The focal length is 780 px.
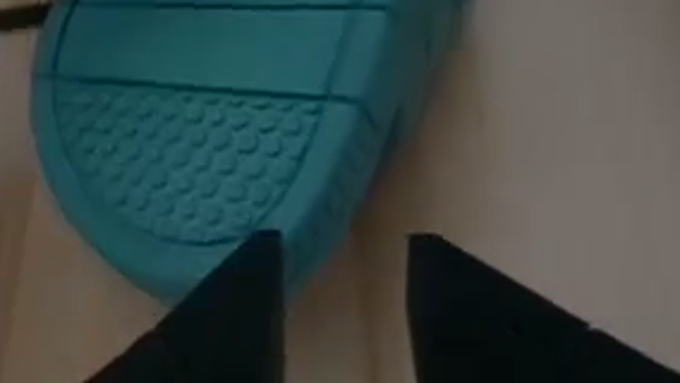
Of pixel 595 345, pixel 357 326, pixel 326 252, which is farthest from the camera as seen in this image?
pixel 357 326

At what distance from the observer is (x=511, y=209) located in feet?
0.740

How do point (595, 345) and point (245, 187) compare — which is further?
point (245, 187)

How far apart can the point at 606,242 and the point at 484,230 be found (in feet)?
0.105

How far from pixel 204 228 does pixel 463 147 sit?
0.097 m

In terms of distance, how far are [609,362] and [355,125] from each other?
0.346 feet

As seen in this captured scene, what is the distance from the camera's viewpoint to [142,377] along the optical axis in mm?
66

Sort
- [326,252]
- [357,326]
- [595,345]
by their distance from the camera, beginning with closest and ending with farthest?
[595,345] → [326,252] → [357,326]

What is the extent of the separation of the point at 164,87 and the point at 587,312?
0.404ft

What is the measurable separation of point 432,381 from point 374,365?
0.399 feet

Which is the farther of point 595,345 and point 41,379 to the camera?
point 41,379

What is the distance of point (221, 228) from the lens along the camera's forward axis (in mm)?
169

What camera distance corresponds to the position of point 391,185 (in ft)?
0.781

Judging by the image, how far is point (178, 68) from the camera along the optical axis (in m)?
0.190

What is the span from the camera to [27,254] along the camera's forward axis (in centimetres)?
25.9

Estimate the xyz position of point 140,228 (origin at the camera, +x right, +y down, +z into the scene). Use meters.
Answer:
(-0.046, 0.008, 0.175)

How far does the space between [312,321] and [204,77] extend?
0.079 m

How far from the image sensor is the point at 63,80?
0.659 ft

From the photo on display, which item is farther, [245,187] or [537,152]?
[537,152]

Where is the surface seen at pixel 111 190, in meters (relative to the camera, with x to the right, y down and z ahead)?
(-0.055, 0.000, 0.181)

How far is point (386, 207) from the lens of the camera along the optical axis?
23.5 centimetres

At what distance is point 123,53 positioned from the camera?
0.199m

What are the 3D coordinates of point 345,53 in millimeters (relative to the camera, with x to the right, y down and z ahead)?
(1, -32, 177)
